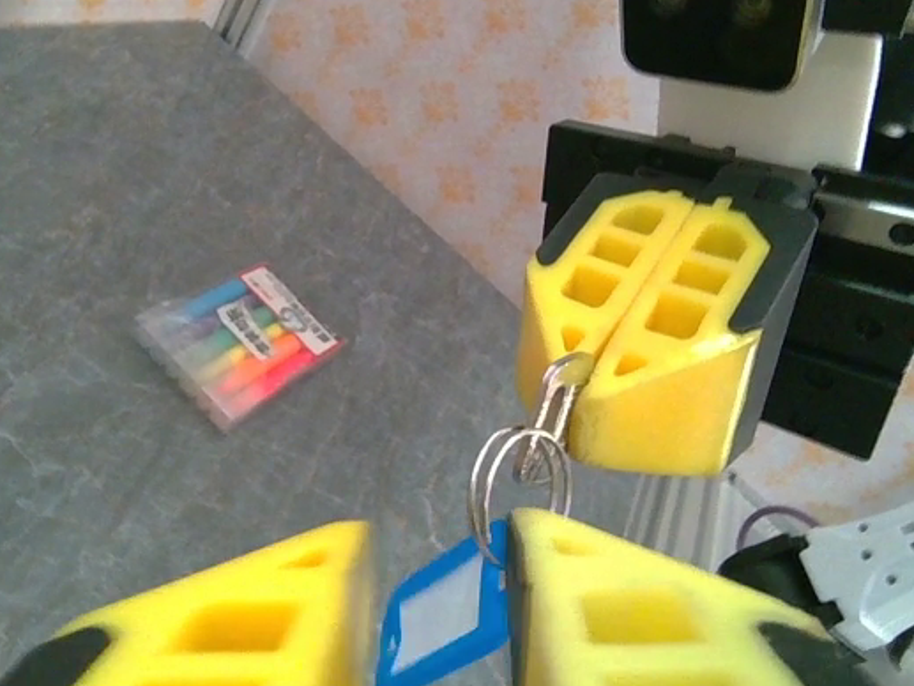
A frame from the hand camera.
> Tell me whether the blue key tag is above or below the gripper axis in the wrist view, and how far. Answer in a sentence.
In gripper coordinates, the vertical delta from the gripper's pointing axis to the blue key tag is 1.1 inches down.
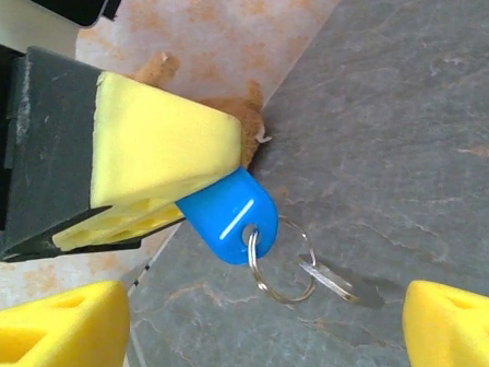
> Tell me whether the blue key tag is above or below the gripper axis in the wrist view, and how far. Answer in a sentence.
In gripper coordinates, the vertical delta from the gripper's pointing axis to the blue key tag is 0.3 inches up.
